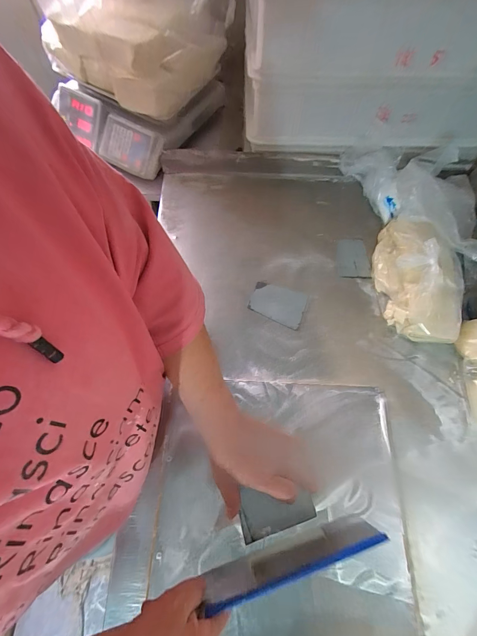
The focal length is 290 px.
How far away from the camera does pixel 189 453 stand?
44.0 centimetres

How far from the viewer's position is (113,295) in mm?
225

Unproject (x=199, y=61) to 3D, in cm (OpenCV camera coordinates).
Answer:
(-7.4, -48.1, 54.3)

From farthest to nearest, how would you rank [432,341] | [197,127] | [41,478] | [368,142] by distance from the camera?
1. [197,127]
2. [368,142]
3. [432,341]
4. [41,478]

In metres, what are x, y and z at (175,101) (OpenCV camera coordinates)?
(-0.125, -0.429, 0.575)

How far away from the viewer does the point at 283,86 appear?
481 millimetres

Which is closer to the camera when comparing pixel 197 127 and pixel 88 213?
pixel 88 213

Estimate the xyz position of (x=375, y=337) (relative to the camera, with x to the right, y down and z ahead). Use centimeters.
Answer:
(25.2, 3.6, 53.6)

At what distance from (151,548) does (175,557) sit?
3.7cm

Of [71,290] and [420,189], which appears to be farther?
[420,189]

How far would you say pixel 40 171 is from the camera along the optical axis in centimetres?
15.7

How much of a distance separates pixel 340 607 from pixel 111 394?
0.428 m

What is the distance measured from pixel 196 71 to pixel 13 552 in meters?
0.730

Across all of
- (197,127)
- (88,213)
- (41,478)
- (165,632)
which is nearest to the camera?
(41,478)

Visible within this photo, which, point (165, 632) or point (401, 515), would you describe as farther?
point (401, 515)

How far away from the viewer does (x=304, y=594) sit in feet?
1.251

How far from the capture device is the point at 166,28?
1.624 feet

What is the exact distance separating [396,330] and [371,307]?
0.061 metres

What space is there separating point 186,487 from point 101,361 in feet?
1.010

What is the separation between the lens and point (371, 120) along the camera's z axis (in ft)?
1.823

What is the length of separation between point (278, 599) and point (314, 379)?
0.298m

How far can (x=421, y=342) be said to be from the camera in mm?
534

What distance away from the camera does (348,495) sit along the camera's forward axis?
42.7 centimetres
